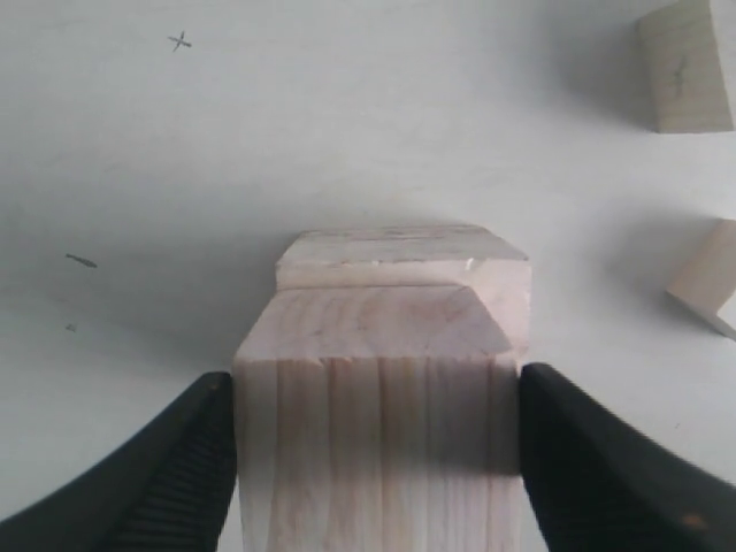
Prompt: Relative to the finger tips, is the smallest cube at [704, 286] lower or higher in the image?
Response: Higher

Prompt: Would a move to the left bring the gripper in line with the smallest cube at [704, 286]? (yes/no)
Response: No

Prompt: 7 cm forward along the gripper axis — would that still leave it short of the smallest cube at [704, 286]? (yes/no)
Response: Yes

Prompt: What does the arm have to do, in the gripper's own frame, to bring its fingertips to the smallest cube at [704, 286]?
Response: Right 13.7 cm, down 2.1 cm, forward 11.1 cm

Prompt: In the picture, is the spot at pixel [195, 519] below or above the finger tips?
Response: Below

